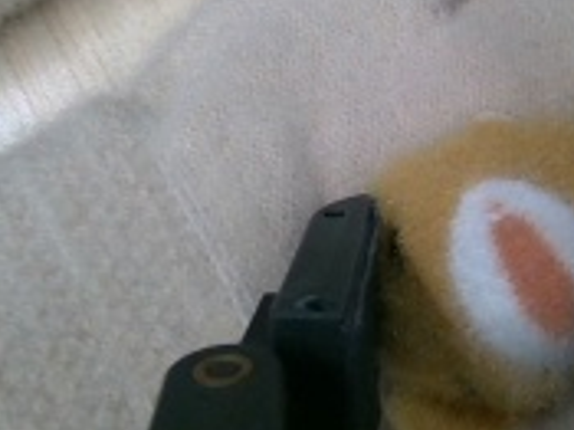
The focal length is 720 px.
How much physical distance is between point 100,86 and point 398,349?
0.077 meters

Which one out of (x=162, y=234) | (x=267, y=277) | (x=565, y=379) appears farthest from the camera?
(x=162, y=234)

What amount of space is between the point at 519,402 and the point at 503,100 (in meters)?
0.052

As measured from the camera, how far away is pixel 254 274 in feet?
0.331

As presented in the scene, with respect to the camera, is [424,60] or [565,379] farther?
[424,60]

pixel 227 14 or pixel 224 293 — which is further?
pixel 227 14

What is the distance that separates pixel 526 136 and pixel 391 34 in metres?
0.045

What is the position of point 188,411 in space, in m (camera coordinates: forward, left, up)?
(0.063, 0.008, -0.017)

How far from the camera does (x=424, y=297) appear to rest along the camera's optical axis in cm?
7.9

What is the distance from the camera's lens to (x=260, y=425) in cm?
6.0

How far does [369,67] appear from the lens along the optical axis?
0.395 feet

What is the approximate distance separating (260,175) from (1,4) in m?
0.060

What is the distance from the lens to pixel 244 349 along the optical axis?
0.231 ft

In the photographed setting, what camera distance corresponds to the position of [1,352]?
4.95 inches

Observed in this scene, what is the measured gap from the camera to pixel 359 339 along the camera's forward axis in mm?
70

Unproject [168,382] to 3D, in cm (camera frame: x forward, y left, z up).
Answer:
(6.7, 1.0, -1.5)

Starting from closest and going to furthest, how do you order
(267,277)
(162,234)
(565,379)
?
(565,379)
(267,277)
(162,234)

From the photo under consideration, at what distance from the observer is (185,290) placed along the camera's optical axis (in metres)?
0.113

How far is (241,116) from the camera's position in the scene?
0.401 feet

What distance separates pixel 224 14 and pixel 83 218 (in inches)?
1.65

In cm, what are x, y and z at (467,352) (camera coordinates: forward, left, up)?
(7.5, -2.0, -1.5)

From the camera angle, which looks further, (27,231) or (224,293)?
(27,231)

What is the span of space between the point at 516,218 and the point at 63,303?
7.9 centimetres
